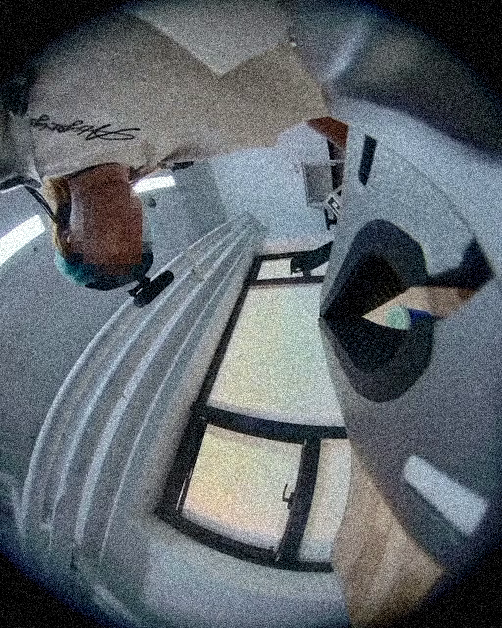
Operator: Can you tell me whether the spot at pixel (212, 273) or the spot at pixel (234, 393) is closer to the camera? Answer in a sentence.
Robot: The spot at pixel (234, 393) is in front.
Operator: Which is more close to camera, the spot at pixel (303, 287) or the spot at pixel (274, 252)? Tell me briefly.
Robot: The spot at pixel (303, 287).
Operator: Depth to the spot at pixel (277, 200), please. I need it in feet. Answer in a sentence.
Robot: It's about 8.3 ft away.
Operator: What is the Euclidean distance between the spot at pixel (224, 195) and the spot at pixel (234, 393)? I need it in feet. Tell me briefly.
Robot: Just about 12.1 ft.
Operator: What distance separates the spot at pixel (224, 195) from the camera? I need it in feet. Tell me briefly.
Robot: Depth: 8.9 ft.
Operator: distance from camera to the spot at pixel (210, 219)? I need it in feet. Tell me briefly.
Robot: Roughly 10.5 ft.
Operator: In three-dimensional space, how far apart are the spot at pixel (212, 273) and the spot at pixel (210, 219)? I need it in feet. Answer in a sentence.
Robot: I'd say 7.9 ft.
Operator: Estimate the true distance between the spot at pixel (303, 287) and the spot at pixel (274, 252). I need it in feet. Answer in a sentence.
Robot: The distance is about 3.5 ft.
